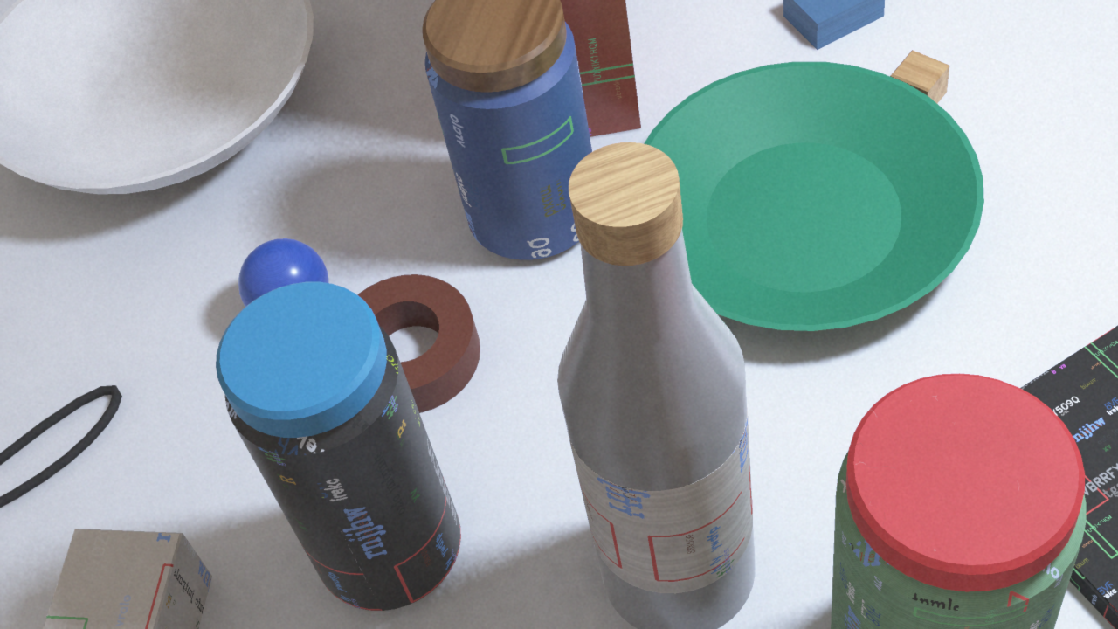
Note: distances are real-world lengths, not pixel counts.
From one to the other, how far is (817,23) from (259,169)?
280 mm

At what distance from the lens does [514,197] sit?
65.8cm

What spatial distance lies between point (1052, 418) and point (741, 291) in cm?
21.9

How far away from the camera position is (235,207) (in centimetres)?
74.3

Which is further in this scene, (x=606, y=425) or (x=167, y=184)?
(x=167, y=184)

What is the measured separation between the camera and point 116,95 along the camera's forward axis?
79.3 cm

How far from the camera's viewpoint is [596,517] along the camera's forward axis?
1.742 ft

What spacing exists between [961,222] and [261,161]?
33.6cm

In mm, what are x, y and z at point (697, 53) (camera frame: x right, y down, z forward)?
(69, -129, 764)

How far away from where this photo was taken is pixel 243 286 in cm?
67.3

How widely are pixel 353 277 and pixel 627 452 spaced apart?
0.876 feet

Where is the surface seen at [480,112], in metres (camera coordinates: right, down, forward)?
(-0.031, -0.081, 0.617)

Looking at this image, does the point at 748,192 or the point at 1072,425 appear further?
the point at 748,192

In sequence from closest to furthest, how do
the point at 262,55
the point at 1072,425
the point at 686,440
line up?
the point at 686,440, the point at 1072,425, the point at 262,55

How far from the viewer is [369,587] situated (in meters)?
0.584

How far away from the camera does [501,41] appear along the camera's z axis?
607mm

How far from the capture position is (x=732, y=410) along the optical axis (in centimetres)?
47.8
